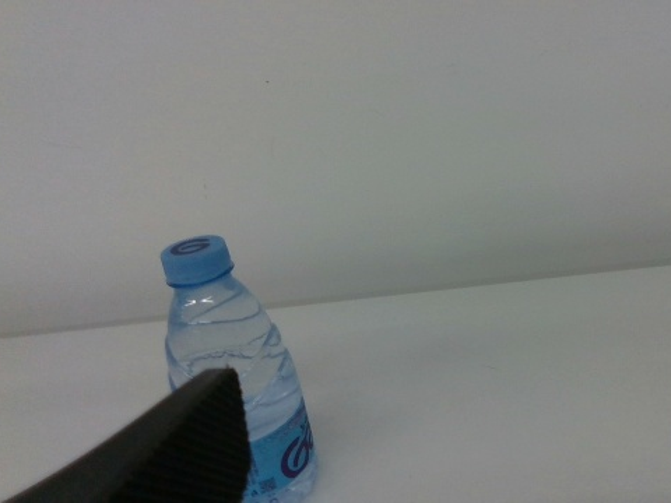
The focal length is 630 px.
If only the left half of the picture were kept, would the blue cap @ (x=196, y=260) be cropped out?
No

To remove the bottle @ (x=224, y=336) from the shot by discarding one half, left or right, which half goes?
Left

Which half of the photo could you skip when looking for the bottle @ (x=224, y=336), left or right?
Right

